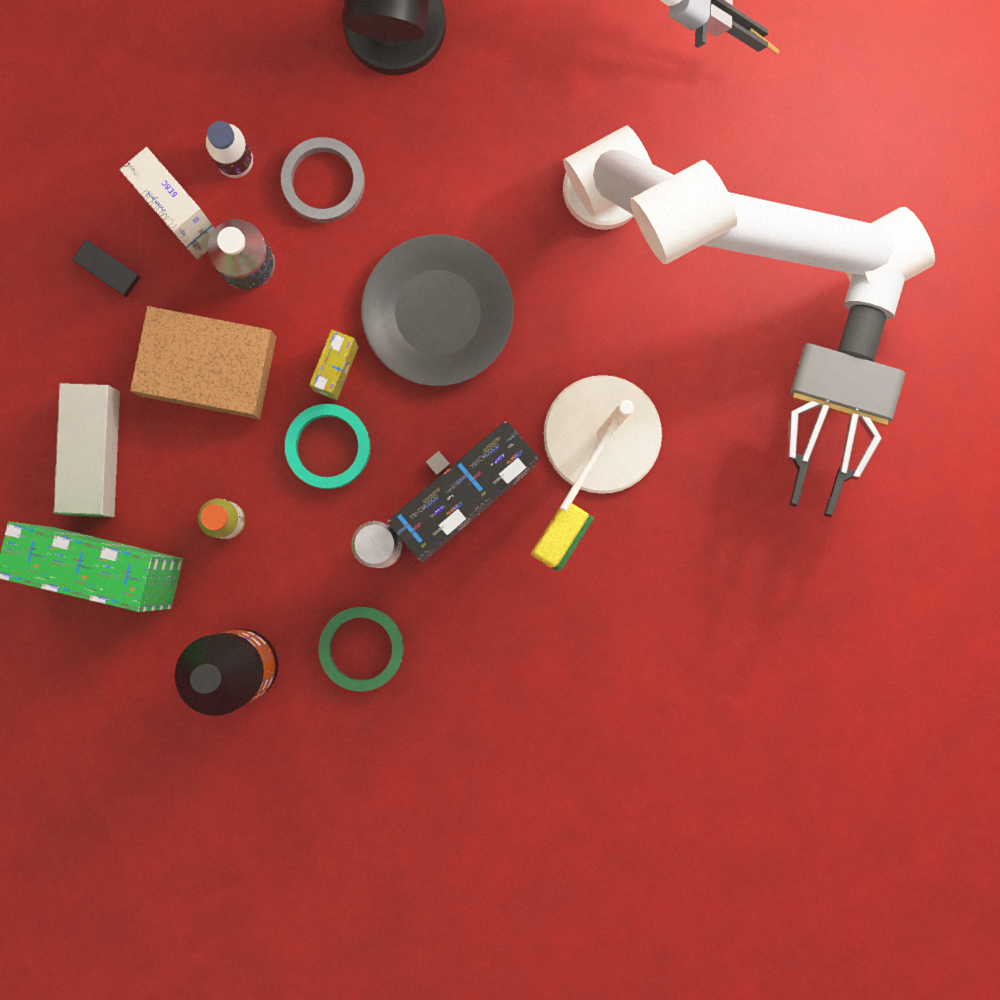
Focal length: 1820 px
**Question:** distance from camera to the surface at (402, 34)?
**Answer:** It's roughly 2.10 meters from the lens.

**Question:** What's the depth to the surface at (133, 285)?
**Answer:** It's roughly 2.22 meters from the lens.

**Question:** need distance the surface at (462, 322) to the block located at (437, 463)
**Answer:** The distance is about 0.18 meters.

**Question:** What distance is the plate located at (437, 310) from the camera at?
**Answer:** Roughly 2.23 meters from the viewpoint.

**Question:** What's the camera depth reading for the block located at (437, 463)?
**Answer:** Roughly 2.20 meters from the viewpoint.

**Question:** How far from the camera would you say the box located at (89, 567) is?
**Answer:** 1.99 meters.

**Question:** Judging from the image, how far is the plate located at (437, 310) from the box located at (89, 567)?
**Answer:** Around 0.54 meters.

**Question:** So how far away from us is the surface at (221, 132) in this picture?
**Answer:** The depth is 2.11 meters.

